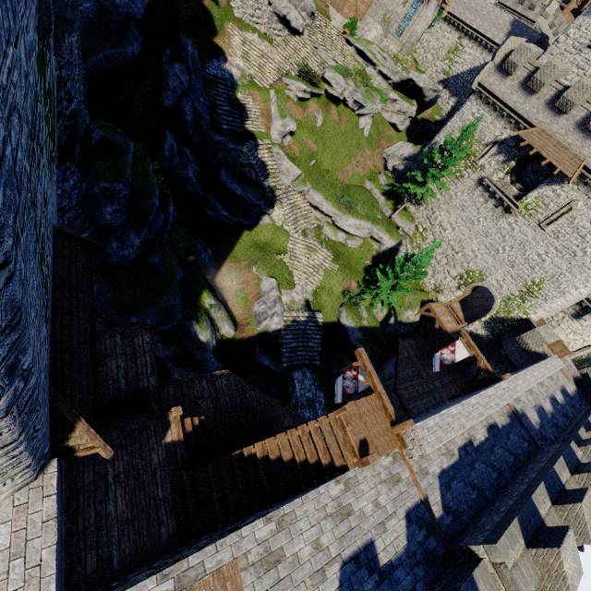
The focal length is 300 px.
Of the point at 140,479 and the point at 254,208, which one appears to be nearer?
the point at 140,479

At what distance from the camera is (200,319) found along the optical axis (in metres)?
17.8

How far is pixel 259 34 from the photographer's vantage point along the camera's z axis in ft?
87.0

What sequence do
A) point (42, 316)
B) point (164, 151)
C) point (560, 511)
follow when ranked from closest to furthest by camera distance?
point (42, 316)
point (560, 511)
point (164, 151)

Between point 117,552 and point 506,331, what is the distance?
29.5 metres

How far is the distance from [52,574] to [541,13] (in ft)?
264

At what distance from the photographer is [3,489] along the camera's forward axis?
14.6 ft

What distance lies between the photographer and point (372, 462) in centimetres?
937

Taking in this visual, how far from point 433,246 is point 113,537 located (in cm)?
2355

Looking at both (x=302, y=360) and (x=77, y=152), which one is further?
(x=302, y=360)

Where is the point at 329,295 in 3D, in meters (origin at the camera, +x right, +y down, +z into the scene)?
(2.94, 0.04, 25.81)

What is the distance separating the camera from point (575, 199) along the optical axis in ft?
72.5

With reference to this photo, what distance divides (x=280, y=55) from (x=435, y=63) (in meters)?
30.0

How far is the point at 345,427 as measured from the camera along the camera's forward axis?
33.4ft

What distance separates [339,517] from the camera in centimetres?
850

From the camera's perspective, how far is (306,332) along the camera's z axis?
23.3 meters

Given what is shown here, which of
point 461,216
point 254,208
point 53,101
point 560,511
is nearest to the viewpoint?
point 53,101

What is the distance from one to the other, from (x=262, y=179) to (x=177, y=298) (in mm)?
12434

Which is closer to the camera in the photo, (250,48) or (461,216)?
(250,48)

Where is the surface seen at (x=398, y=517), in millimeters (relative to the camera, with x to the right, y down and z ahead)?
(3286, 7087, 9430)

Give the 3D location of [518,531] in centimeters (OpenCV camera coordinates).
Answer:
(705, 746, 934)

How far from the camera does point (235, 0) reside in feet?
79.5

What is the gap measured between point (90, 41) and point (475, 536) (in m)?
28.6
